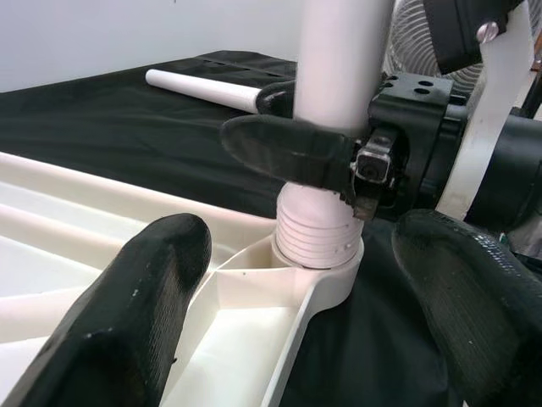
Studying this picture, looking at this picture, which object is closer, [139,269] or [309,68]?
[139,269]

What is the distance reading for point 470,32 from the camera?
9.4 cm

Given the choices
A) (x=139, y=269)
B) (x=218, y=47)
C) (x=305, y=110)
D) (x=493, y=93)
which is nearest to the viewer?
(x=139, y=269)

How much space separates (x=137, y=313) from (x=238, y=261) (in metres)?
0.145

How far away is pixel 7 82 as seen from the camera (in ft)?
1.573

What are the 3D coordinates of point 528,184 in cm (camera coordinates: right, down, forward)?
(8.5, -0.6, 11.4)

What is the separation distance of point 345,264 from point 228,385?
8.7 centimetres

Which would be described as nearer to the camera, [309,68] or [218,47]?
[309,68]

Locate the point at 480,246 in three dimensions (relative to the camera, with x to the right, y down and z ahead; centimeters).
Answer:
(4.1, 0.8, 6.7)

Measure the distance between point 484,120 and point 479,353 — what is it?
0.075 meters

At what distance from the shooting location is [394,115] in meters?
0.123

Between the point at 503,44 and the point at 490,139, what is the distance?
0.098 feet

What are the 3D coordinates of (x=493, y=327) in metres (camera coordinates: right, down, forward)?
(0.040, 0.023, 0.063)

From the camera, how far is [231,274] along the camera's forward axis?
0.188 meters

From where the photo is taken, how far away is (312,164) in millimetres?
127

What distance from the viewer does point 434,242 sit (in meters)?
0.076

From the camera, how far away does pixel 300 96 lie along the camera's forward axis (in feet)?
0.466

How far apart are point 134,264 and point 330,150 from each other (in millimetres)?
80

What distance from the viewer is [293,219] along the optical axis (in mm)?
179

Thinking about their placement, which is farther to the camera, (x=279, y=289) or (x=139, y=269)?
(x=279, y=289)

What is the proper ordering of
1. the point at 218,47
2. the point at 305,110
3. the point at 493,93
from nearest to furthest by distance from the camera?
the point at 493,93 < the point at 305,110 < the point at 218,47

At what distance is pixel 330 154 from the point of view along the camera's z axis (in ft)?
0.404

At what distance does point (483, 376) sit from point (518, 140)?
0.086m
